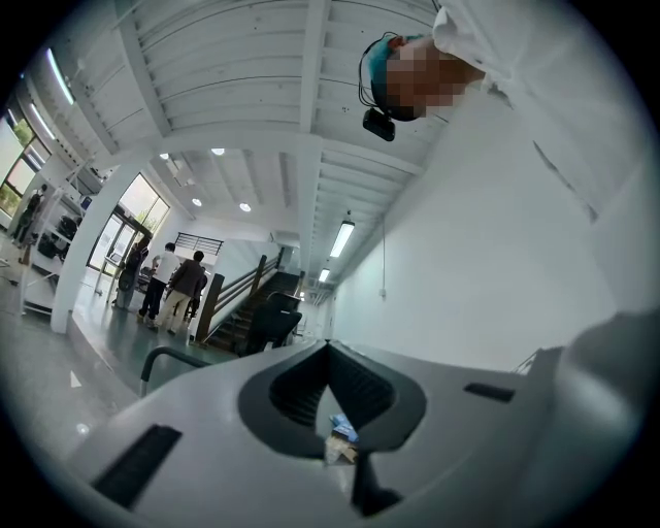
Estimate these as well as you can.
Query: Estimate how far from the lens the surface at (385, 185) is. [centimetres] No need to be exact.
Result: approx. 176 cm
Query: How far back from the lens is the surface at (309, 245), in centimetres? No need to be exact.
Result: approx. 327 cm
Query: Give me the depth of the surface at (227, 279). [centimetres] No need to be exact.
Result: approx. 278 cm
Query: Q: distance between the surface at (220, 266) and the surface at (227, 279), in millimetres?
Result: approx. 401 mm
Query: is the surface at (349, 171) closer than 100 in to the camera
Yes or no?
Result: yes
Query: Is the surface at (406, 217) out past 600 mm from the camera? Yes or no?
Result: yes
